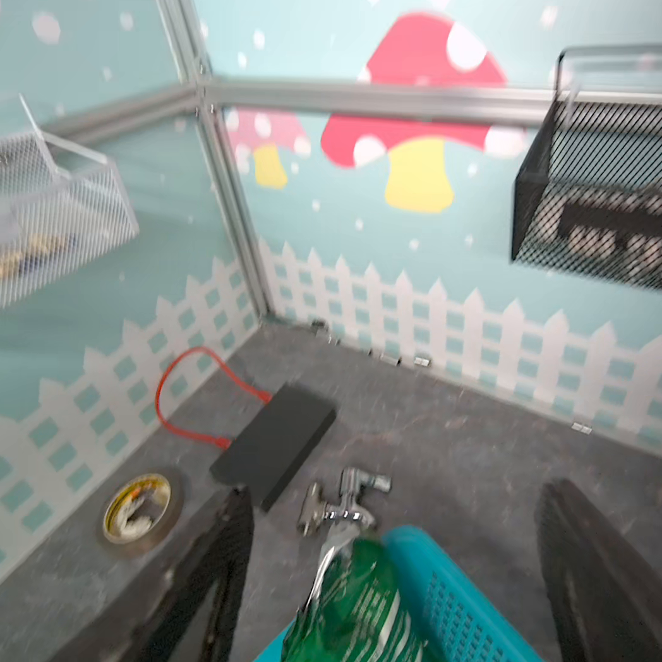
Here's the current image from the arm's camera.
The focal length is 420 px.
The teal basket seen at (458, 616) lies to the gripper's right.
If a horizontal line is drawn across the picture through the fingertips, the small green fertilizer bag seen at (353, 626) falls below it.
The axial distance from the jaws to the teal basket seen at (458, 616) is 6.2 inches.
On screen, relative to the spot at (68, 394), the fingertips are lower.
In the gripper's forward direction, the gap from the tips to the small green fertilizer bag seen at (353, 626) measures 4.8 inches.
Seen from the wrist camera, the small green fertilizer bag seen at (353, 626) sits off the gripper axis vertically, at 11.5 inches down.
